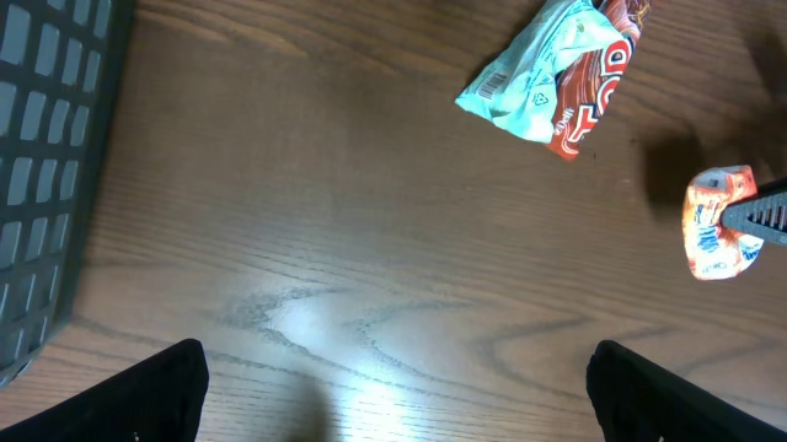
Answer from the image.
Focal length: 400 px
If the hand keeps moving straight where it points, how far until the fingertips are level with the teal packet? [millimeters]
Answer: 234
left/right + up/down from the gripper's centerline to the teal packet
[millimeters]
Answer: right: 83 / up: 26
